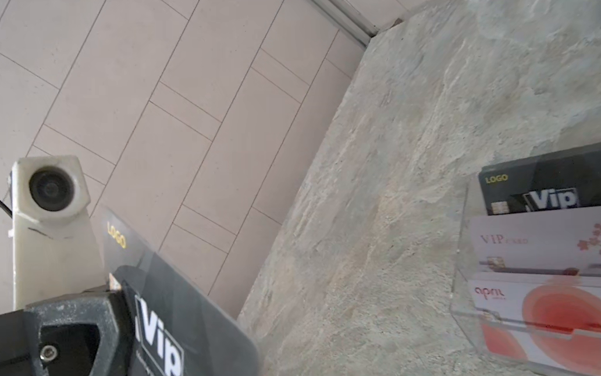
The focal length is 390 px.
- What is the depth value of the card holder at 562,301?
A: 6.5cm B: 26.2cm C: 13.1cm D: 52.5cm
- B: 26.2cm
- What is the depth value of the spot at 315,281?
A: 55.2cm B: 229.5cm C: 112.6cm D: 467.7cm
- A: 55.2cm
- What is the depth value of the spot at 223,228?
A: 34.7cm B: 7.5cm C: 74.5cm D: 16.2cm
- C: 74.5cm
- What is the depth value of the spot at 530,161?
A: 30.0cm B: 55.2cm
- A: 30.0cm
